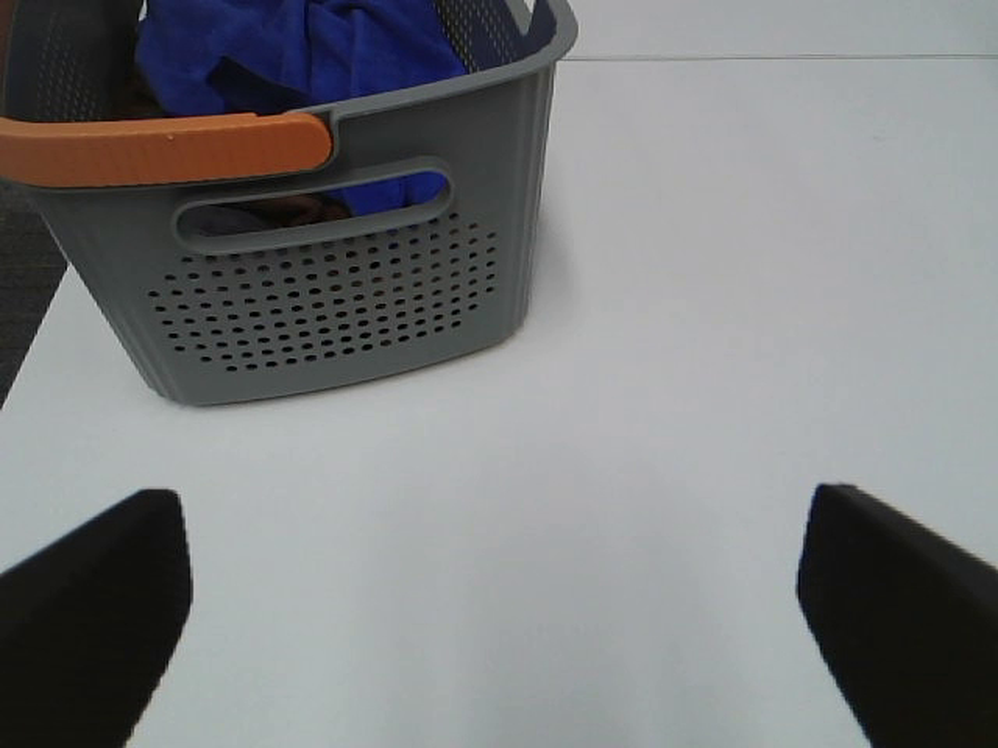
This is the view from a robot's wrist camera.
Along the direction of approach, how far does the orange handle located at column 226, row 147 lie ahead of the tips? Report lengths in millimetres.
202 millimetres.
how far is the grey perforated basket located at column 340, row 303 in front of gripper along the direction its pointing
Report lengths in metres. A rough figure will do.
0.27 metres.
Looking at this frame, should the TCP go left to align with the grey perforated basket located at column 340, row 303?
Yes.
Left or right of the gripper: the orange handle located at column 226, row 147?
Left.
